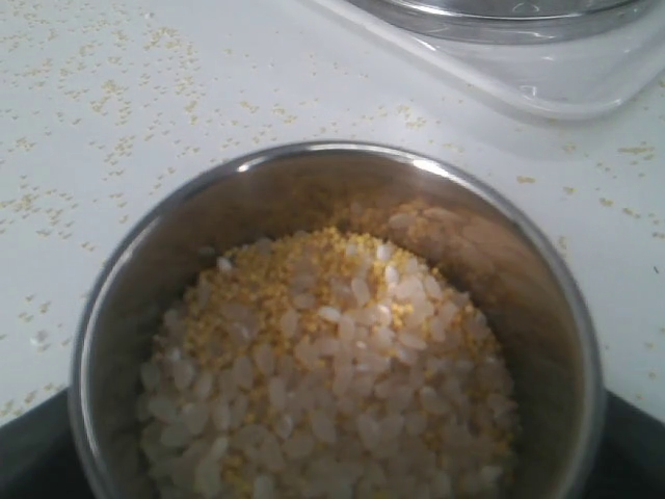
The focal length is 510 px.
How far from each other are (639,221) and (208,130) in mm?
164

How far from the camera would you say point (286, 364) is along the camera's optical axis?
0.092 m

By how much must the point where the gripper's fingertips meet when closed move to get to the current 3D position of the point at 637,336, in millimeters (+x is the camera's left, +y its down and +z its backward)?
(-89, 1, -34)

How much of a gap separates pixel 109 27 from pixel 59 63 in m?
0.034

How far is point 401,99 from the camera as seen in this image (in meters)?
0.222

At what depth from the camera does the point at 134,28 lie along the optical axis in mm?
256

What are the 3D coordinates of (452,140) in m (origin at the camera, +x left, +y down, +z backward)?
(-0.049, -0.034, -0.206)

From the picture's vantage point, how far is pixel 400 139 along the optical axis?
0.675 feet

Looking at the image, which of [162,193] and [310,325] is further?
[162,193]

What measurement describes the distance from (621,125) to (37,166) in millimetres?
231

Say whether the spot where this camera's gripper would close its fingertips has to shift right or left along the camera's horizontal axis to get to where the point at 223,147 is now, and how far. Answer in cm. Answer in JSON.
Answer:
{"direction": "left", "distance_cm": 4.4}

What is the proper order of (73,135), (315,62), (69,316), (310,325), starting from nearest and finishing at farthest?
(310,325) → (69,316) → (73,135) → (315,62)

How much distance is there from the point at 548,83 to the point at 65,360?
0.213 m

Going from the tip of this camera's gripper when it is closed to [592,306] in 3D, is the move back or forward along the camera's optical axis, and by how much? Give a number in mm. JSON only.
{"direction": "forward", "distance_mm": 40}

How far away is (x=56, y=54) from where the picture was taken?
0.794 feet

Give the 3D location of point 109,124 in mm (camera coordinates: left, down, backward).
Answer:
(91, -42, -211)

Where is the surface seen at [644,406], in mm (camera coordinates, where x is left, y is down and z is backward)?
(-86, 49, -141)

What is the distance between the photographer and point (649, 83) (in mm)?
225

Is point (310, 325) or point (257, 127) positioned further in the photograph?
point (257, 127)

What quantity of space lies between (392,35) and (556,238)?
120 mm

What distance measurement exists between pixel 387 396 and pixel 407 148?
0.133m

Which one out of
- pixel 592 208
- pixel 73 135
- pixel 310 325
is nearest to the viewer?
pixel 310 325

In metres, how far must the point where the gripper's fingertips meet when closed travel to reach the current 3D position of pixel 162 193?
0.103

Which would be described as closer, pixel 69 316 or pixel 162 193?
pixel 69 316

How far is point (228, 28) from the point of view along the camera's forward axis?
0.256m

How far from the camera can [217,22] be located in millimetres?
259

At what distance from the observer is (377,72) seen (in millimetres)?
234
